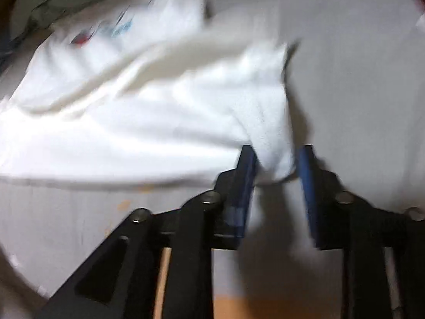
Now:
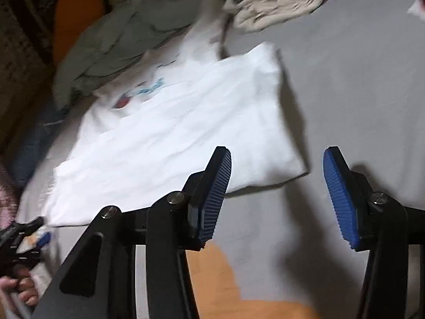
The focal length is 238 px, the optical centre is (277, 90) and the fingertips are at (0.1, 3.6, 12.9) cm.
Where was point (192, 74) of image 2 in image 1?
[170, 24]
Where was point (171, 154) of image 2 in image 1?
[139, 116]
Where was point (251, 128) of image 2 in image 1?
[243, 105]
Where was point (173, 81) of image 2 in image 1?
[146, 28]
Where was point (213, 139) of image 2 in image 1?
[194, 108]
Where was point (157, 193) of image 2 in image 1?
[121, 161]
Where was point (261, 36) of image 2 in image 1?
[253, 2]
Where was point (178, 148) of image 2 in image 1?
[148, 109]
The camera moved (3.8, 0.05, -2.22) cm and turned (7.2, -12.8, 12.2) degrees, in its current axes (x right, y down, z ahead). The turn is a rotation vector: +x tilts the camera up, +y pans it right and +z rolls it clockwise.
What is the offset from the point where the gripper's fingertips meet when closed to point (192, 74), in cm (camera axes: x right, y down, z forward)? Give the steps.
In image 1: (170, 24)
Lens distortion: too large to triangulate
Depth by eye ≈ 29.7 cm
Right of the camera ≈ -11.1 cm
Down from the camera ≈ -2.1 cm
From the fingertips = (right, down, depth) - fingertips = (-11.1, -2.1, 29.7) - (0.1, 3.6, 12.9) = (-11.2, -5.7, 16.8) cm
Between the fingers? no
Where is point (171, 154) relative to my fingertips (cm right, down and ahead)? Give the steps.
In image 1: (139, 116)
Lens distortion: too large to triangulate
Depth by eye ≈ 21.1 cm
Right of the camera ≈ -10.3 cm
Down from the camera ≈ 6.3 cm
From the fingertips = (right, down, depth) - fingertips = (-10.3, 6.3, 21.1) - (0.1, 3.6, 12.9) = (-10.4, 2.7, 8.2) cm
Between the fingers? no
